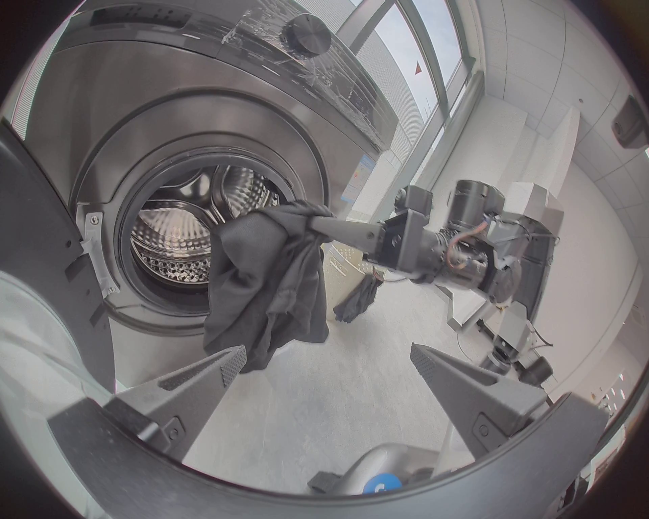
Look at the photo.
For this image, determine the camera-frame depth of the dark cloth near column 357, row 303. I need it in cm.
77.5 centimetres
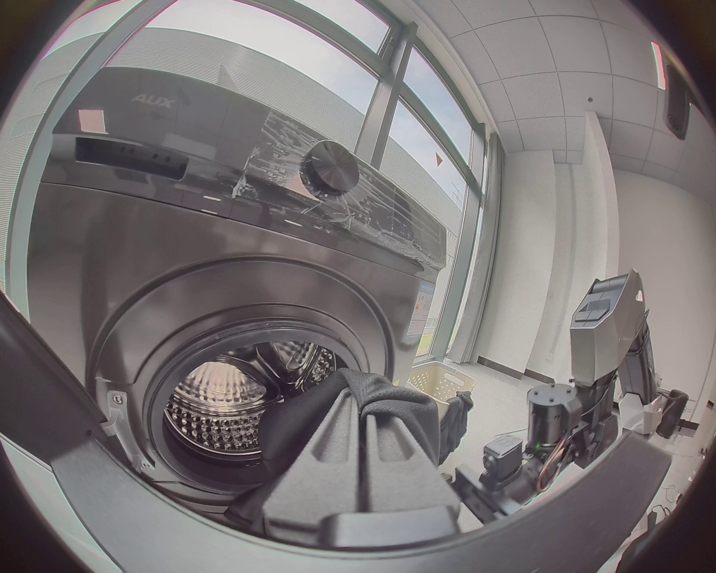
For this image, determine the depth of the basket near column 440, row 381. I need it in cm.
90.9 centimetres
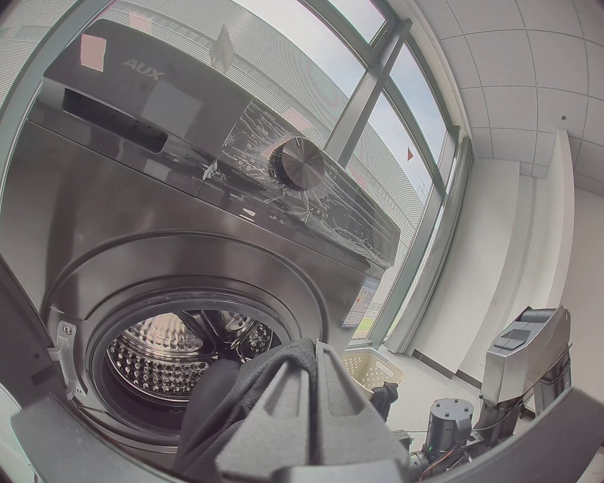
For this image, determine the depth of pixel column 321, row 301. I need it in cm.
29.4 centimetres
